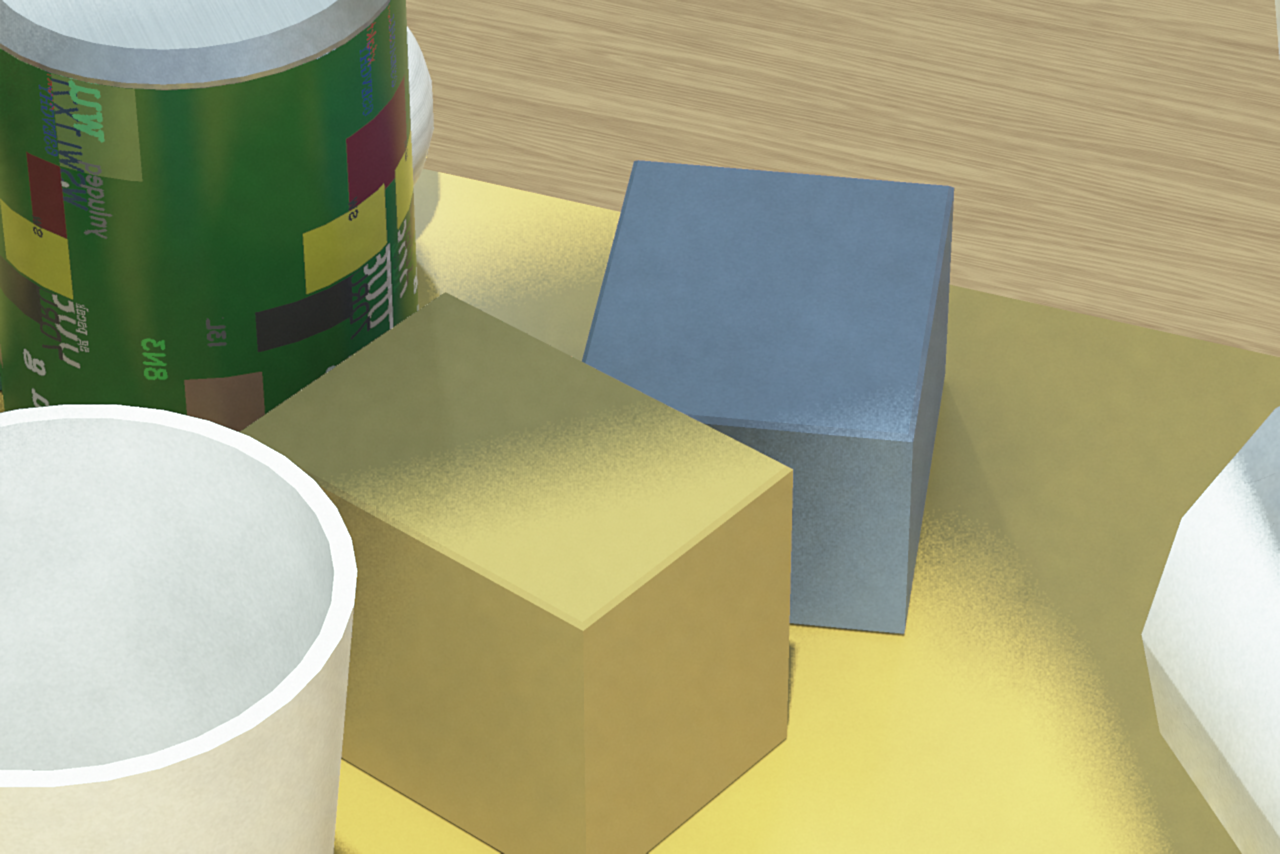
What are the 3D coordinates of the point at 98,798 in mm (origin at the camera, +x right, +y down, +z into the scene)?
(-70, 48, 586)

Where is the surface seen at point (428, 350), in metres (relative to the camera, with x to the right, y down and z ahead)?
(-0.035, -0.013, 0.748)

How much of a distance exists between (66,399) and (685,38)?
5.275 ft

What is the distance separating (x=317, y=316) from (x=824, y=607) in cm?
10.0

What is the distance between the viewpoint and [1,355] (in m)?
0.790

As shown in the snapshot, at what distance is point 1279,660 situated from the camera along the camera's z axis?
57.4 cm

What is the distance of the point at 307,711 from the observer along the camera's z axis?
0.603 m

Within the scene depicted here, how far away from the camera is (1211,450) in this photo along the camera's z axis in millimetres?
822

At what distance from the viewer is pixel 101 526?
2.145 feet

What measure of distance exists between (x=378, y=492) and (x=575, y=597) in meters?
0.041

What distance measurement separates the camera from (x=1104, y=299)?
2184 millimetres

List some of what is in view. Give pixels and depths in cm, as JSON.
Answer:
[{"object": "block", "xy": [796, 352], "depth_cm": 77.3}]

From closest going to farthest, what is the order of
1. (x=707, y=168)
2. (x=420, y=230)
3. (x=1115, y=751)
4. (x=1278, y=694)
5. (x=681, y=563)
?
(x=1278, y=694) < (x=681, y=563) < (x=1115, y=751) < (x=707, y=168) < (x=420, y=230)

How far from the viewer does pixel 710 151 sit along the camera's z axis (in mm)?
2283

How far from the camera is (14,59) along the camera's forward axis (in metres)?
0.734

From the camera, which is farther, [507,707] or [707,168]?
[707,168]

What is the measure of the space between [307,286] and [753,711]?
0.337 feet

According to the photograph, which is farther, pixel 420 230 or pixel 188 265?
pixel 420 230
